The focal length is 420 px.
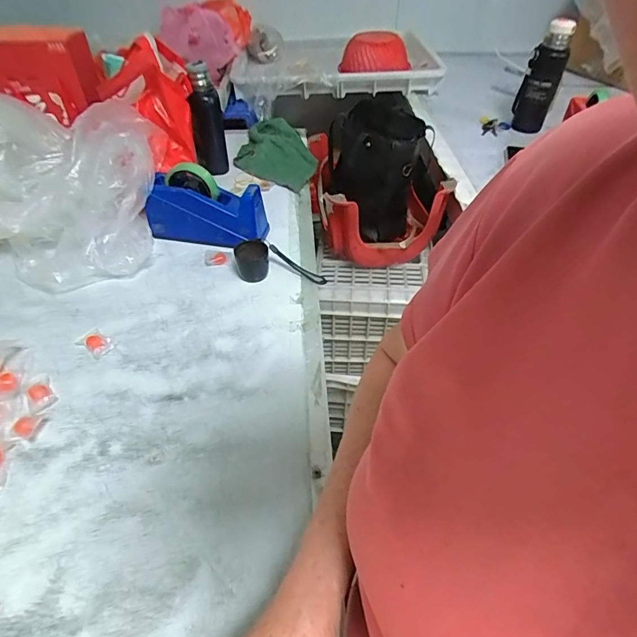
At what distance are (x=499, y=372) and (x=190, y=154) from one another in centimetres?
83.5

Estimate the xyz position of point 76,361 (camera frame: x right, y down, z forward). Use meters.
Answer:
(-0.325, 0.058, 0.562)

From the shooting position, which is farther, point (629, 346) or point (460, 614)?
point (460, 614)

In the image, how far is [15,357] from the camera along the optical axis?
1.845 ft

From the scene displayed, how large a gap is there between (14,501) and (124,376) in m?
0.172

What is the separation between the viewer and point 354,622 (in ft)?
0.992

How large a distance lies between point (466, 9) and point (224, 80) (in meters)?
0.837

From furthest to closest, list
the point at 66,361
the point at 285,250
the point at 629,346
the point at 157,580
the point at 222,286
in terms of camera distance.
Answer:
the point at 285,250, the point at 222,286, the point at 66,361, the point at 157,580, the point at 629,346

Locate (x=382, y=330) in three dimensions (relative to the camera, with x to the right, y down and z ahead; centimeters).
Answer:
(14.1, 2.5, 92.2)

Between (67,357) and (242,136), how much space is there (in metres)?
0.747

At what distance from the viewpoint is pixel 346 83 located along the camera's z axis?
115.4 cm

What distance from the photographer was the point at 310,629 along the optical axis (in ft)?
0.887

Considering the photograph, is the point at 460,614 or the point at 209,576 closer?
the point at 460,614

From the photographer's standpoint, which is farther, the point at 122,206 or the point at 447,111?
the point at 447,111

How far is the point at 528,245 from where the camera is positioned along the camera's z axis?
197mm

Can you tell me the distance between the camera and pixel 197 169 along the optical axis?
685 mm

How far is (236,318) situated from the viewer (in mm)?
623

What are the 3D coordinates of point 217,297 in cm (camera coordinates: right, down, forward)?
(-15.7, -3.3, 65.4)

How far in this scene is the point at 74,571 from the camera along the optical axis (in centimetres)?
39.1

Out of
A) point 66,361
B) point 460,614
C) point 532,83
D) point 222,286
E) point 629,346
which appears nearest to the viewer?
point 629,346

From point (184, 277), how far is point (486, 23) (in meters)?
1.380

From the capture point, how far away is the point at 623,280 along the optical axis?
0.162m

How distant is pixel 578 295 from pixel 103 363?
0.554 metres
